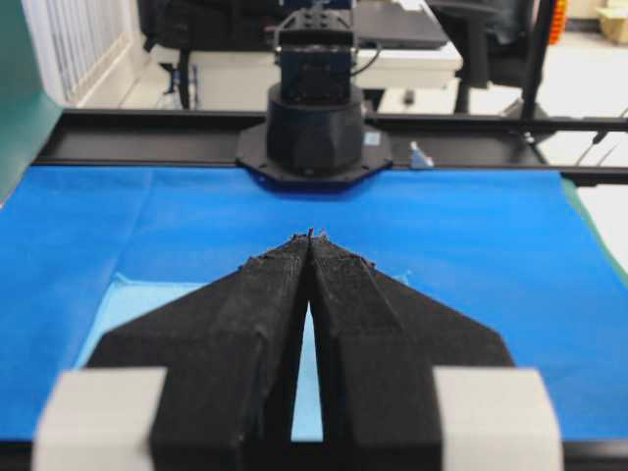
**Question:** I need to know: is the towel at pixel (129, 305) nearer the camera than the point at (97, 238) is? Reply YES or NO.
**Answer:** YES.

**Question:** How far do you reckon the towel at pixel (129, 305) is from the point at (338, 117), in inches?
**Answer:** Approx. 13.2 inches.

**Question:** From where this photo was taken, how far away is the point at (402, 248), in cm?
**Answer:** Approx. 67.5 centimetres.

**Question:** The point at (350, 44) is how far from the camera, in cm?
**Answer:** Approx. 70.8 centimetres.

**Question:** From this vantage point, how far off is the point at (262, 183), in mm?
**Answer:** Approx. 806 millimetres.

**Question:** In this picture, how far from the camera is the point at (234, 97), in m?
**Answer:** Approx. 1.594 metres.

